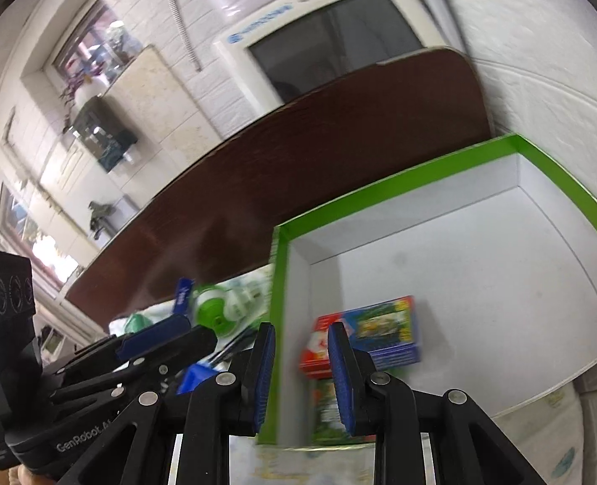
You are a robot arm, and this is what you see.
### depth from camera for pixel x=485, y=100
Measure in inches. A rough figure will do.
Maybe 6 in.

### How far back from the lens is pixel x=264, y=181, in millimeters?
About 242 mm from the camera.

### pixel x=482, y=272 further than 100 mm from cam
Yes

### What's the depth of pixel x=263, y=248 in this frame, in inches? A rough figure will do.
It's 12 in away.

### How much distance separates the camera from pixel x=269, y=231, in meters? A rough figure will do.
Depth: 0.28 m.

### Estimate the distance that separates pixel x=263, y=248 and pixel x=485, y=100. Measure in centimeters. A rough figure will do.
Best guess: 28 cm.

